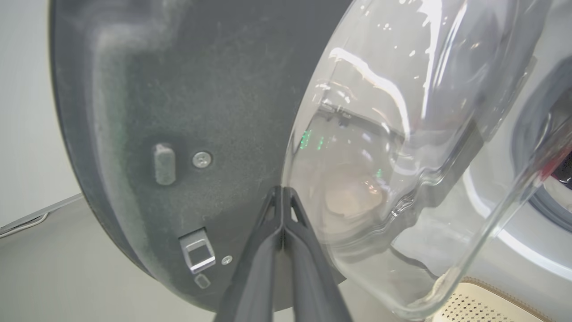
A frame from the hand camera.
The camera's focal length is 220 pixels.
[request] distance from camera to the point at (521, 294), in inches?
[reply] around 15.9 inches
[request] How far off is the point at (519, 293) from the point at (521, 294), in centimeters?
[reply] around 0.4 centimeters
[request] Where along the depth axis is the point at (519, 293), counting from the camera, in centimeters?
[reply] around 40.4 centimeters
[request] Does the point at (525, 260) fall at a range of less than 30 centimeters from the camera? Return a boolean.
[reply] false
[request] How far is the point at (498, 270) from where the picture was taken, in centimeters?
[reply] around 41.2 centimeters
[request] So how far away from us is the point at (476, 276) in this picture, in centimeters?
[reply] around 42.4 centimeters
